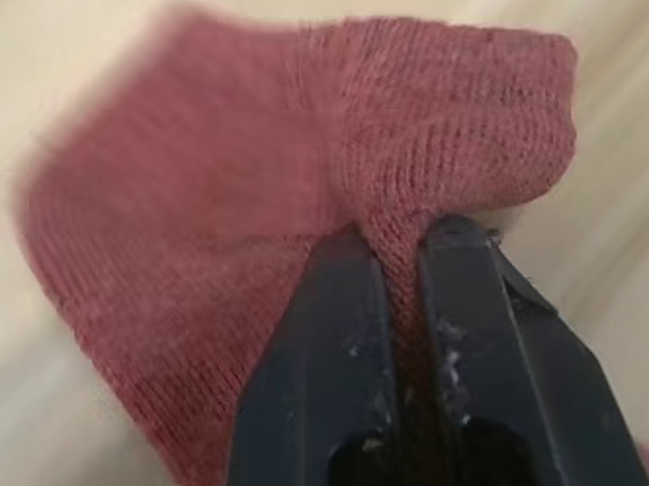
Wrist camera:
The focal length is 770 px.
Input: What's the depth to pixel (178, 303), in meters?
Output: 0.103 m.
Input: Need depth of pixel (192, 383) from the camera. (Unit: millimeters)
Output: 101 mm.
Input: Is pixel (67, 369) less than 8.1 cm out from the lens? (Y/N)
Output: N.
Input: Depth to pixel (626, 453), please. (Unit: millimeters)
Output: 62 mm.
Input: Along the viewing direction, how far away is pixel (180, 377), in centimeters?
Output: 10.1 cm.
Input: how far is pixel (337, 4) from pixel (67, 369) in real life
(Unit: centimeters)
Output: 8.8 cm.
